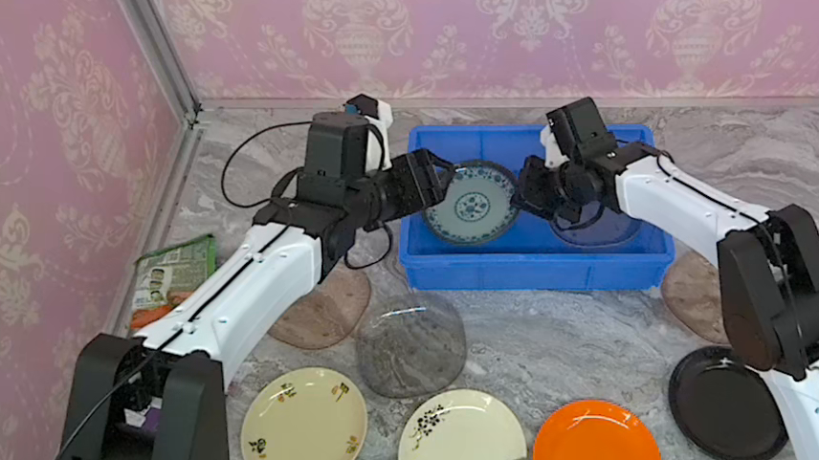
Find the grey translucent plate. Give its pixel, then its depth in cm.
(411, 343), 95.6 cm
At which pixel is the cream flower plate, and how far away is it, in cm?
(309, 422), 86.9 cm
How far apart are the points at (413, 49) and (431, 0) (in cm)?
10.5
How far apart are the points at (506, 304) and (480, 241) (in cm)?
9.6
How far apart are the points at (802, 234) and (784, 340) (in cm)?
9.4
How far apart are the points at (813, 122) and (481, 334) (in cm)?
68.6
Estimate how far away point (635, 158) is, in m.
0.799
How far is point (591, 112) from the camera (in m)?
0.869
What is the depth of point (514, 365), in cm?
93.4
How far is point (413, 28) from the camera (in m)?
1.153
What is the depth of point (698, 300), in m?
0.992
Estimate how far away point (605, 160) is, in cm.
80.8
